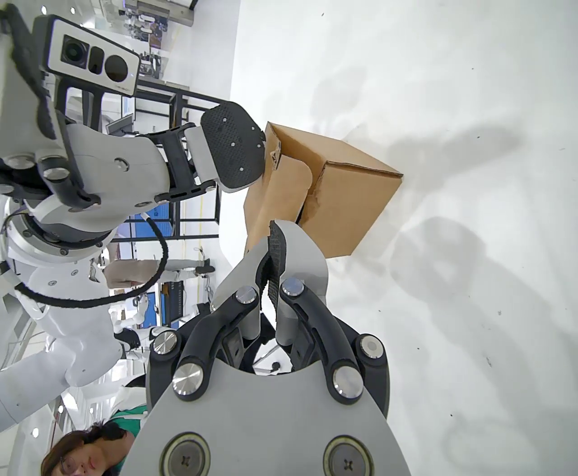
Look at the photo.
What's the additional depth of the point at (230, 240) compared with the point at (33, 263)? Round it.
33 centimetres.
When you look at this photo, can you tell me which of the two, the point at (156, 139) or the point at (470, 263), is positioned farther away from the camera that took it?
The point at (156, 139).
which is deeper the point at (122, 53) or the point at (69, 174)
The point at (122, 53).
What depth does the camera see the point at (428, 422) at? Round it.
15 centimetres.
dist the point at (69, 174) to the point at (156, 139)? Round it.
7 centimetres.
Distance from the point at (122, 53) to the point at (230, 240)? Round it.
36 centimetres.
